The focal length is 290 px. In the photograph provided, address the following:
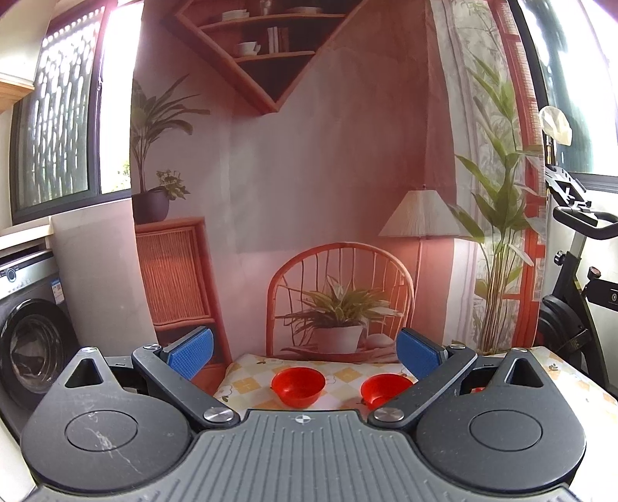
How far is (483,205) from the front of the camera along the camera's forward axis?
2.234ft

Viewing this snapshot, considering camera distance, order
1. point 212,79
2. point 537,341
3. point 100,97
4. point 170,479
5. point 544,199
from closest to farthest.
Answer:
point 170,479
point 212,79
point 544,199
point 537,341
point 100,97

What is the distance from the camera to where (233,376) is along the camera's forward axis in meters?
0.68

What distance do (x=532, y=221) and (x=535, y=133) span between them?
0.29 metres

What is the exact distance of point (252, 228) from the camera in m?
0.68

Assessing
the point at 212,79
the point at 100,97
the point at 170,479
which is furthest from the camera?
the point at 100,97

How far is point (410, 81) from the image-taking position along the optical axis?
0.59 m

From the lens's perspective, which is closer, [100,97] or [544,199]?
[544,199]

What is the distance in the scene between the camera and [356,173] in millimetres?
654

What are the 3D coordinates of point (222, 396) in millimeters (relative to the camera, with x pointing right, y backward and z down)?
(-187, -597, 313)

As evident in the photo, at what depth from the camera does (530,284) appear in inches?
28.32

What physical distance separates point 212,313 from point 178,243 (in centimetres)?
21.3

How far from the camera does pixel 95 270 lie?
40.75 inches

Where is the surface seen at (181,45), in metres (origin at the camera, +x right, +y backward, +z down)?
(-0.321, -0.551, -0.569)

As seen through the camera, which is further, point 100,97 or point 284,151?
point 100,97

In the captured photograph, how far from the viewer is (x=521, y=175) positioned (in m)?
0.65

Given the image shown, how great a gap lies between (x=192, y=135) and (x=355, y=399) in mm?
722

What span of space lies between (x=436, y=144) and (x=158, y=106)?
719 mm

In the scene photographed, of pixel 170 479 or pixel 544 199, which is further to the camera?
pixel 544 199

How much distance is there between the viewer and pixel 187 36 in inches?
21.42

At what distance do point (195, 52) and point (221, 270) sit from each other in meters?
0.59

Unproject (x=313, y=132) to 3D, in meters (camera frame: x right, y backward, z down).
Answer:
(0.023, -0.627, -0.301)

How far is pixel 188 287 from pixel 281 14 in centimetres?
76.8
